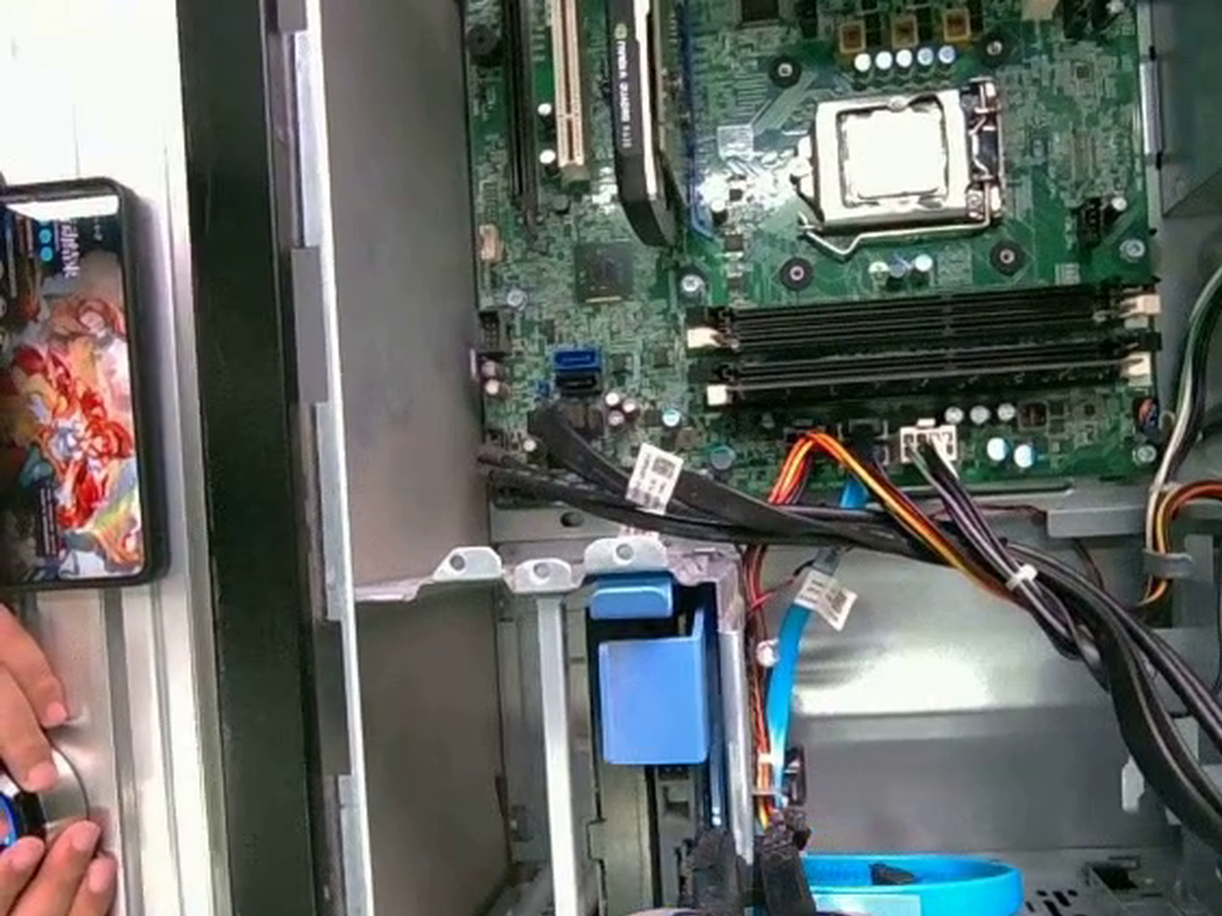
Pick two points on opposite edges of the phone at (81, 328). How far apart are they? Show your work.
True span: about 16.5 cm
Opposite edges: (81, 181), (81, 587)
Span in the image = 587 - 181 = 406 px
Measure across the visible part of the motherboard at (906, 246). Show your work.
True span: about 24.2 cm
Opposite edges: (476, 246), (1149, 246)
Span in the image = 1149 - 476 = 673 px
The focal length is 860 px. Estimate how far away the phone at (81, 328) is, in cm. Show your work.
Distance = focal length * true span / span in the image = 860 * 16.5 / 406 = 35.0 cm
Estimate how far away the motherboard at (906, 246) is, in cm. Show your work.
Distance = focal length * true span / span in the image = 860 * 24.2 / 673 = 30.9 cm
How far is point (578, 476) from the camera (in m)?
0.268
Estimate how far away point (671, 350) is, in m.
0.317
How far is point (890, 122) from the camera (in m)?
0.305
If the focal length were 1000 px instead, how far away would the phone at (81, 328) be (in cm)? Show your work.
Distance = focal length * true span / span in the image = 1000 * 16.5 / 406 = 40.6 cm
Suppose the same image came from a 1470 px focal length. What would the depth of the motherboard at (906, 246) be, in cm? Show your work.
Distance = focal length * true span / span in the image = 1470 * 24.2 / 673 = 52.9 cm
